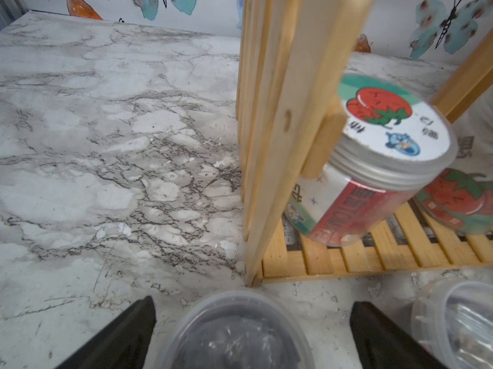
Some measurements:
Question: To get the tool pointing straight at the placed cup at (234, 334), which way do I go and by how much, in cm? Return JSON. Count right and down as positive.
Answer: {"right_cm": -0.8, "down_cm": 1.1}

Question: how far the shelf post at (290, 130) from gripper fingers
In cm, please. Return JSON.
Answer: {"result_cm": 7.8}

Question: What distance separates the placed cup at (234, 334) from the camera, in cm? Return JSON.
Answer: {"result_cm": 9.7}

